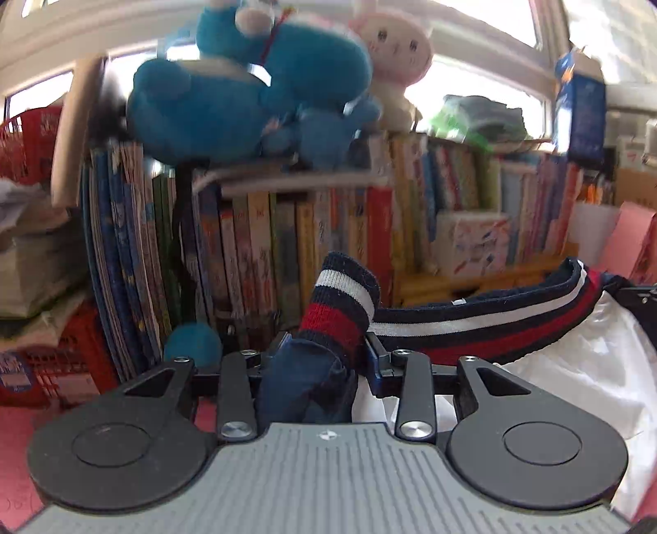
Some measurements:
Query: Looking at this photo, what's the depth of the spot at pixel [240, 141]? A rough figure will do.
Result: approx. 12 inches
Query: Measure the spot at pixel [408, 429] to the spot at pixel [524, 123], straight line. A rough figure will do.
Result: approx. 26 inches
Query: From the camera's point of view, is the spot at pixel [89, 314] more than 4 inches away?
Result: yes
Query: Find the real distance, not the image one, between the spot at pixel [485, 228] and the spot at pixel [240, 141]. A rough figure will do.
Result: approx. 14 inches
